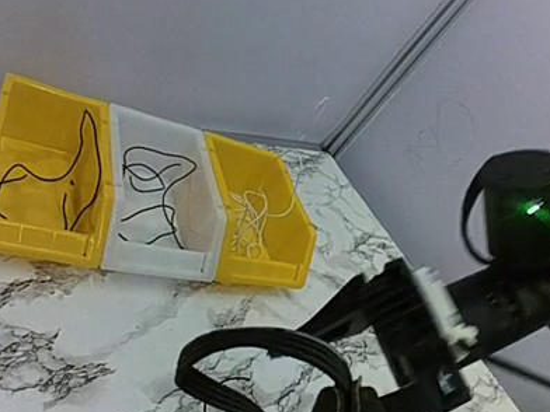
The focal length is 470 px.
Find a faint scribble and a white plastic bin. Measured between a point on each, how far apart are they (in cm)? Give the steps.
Faint scribble: at (442, 143), depth ~ 84.6 cm
White plastic bin: at (199, 217), depth ~ 48.3 cm
Difference in the image plane ~ 34.3 cm
Depth difference = 84.6 - 48.3 = 36.3 cm
Straight-line distance = sqrt(difference in the image plane**2 + depth difference**2) = sqrt(34.3**2 + 36.3**2) = 49.9 cm
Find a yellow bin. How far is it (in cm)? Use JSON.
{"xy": [44, 206], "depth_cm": 40.5}
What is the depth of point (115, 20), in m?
0.49
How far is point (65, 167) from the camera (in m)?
0.46
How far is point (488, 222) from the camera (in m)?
0.28
